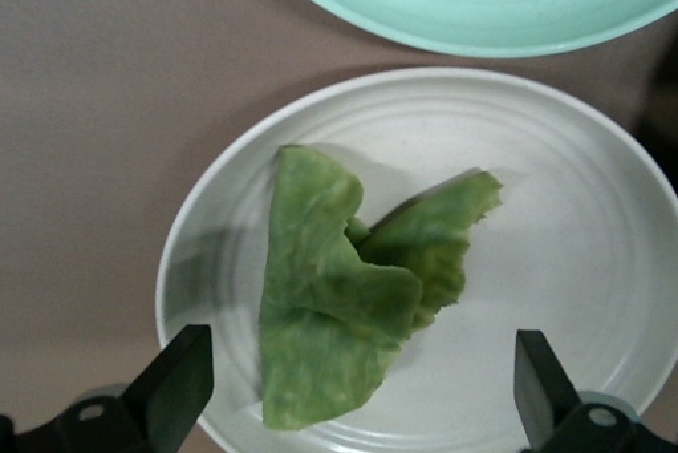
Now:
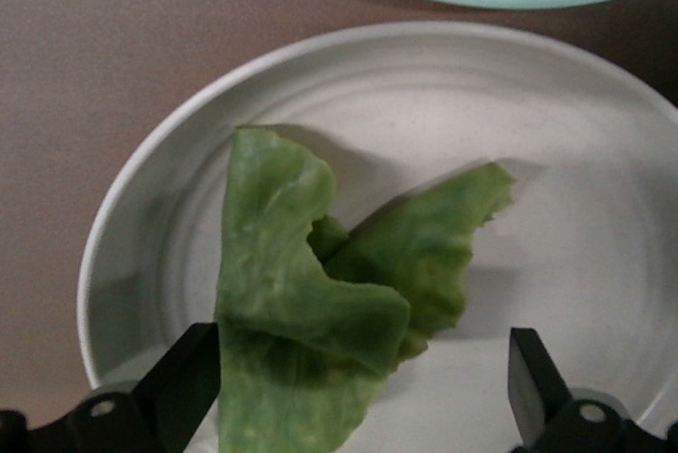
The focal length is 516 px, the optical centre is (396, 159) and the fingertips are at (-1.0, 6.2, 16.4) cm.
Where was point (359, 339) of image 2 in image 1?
[381, 312]
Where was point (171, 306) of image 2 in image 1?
[223, 289]
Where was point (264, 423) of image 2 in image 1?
[302, 386]
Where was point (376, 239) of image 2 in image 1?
[392, 234]
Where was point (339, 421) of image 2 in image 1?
[363, 382]
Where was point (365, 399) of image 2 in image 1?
[384, 364]
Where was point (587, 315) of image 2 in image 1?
[562, 295]
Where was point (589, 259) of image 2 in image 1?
[564, 248]
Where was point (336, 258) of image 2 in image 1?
[361, 248]
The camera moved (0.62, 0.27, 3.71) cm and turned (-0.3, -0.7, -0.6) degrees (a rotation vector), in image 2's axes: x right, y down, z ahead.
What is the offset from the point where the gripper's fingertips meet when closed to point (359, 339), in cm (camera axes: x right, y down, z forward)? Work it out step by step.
In image 1: (381, 312)
Lens distortion: small
Without the rotation = (381, 312) rotated by (0.3, 0.7, 0.6) degrees = (386, 309)
Disparity in y = 309 - 339 = -30 px
Pixels from centre = 309 - 159 = 150 px
Depth = (focal length * move down - pixels from centre * move ahead) / disparity = (516 * 0.27 - 150 * 3.71) / (-30) = (139.32 - 556.5) / (-30) = -417.18 / (-30) = 13.9 cm
Right of the camera = (x - centre x) * depth / focal length = (359 - 396) * 13.9 / 516 = -1.0 cm
Down from the camera = (y - centre y) * depth / focal length = (339 - 159) * 13.9 / 516 = 4.8 cm
Offset = (right, down, depth) - fingertips = (-1.0, 4.8, 13.9) - (-1.0, 6.2, 16.4) = (0.0, -1.4, -2.5) cm
Would the fingertips close on that exact spot? maybe
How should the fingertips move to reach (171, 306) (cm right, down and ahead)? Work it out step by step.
In image 1: (223, 289)
Lens distortion: small
Without the rotation = (223, 289) rotated by (0.3, 0.7, 0.6) degrees = (229, 284)
Disparity in x = 229 - 171 = 58 px
Pixels from centre = 229 - 396 = -167 px
Depth = (focal length * move right - pixels from centre * move ahead) / disparity = (516 * 0.62 - (-167) * 3.71) / 58 = (319.92 - (-619.57)) / 58 = 939.49 / 58 = 16.2 cm
Right of the camera = (x - centre x) * depth / focal length = (171 - 396) * 16.2 / 516 = -7.1 cm
Down from the camera = (y - centre y) * depth / focal length = (306 - 159) * 16.2 / 516 = 4.6 cm
Offset = (right, down, depth) - fingertips = (-7.1, 4.6, 16.2) - (-1.0, 6.2, 16.4) = (-6.1, -1.6, -0.2) cm
Would the fingertips close on that exact spot? no
